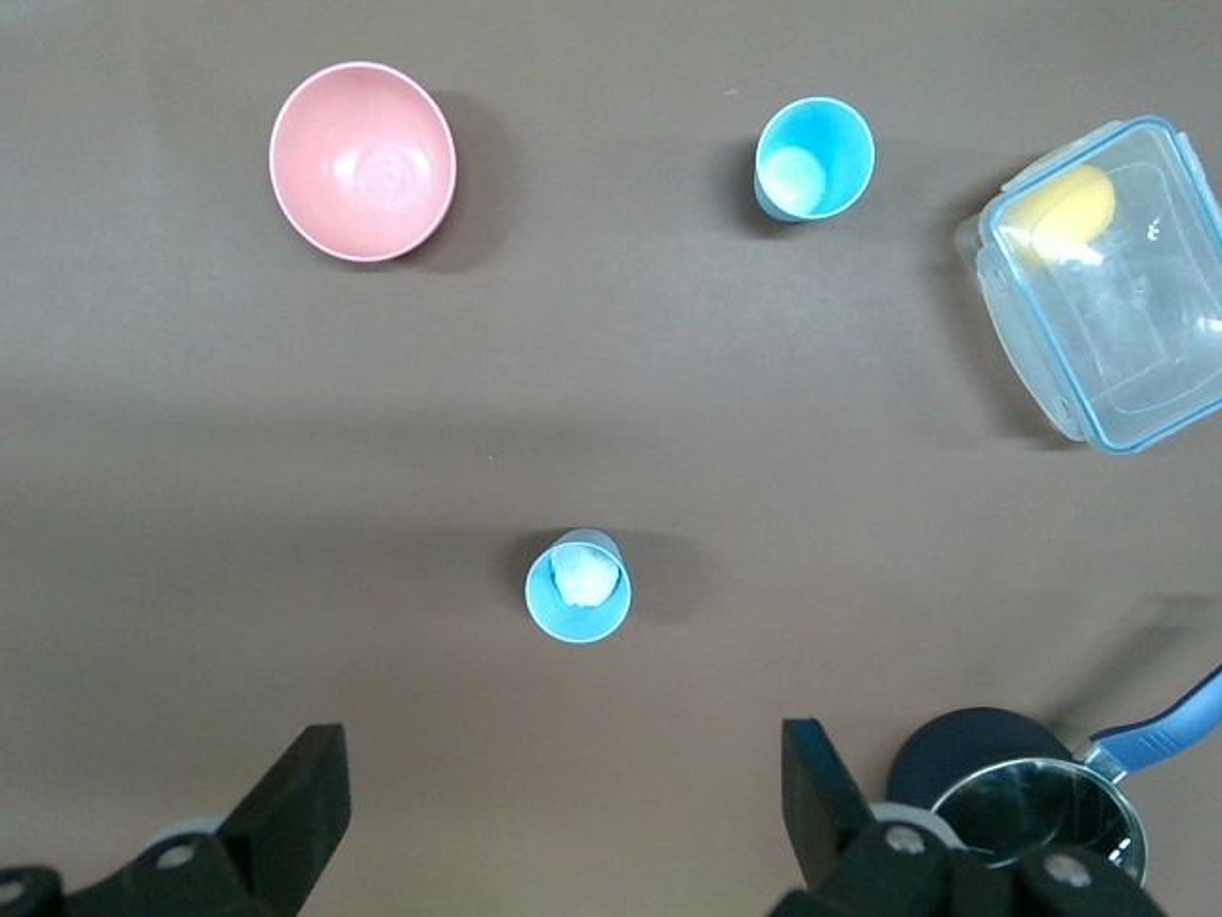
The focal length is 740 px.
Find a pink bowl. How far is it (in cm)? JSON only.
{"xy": [363, 144], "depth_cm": 54.9}
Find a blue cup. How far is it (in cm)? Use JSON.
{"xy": [816, 144], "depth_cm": 53.3}
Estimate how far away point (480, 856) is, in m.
0.667
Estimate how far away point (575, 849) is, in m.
0.661
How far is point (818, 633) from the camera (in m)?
0.616
